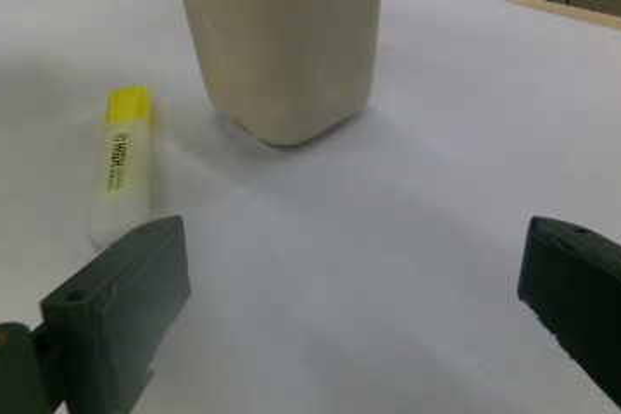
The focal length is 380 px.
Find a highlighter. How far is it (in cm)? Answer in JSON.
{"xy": [119, 211], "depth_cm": 15.8}
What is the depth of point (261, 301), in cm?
14.4
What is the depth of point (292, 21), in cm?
15.2
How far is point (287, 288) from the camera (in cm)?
14.7
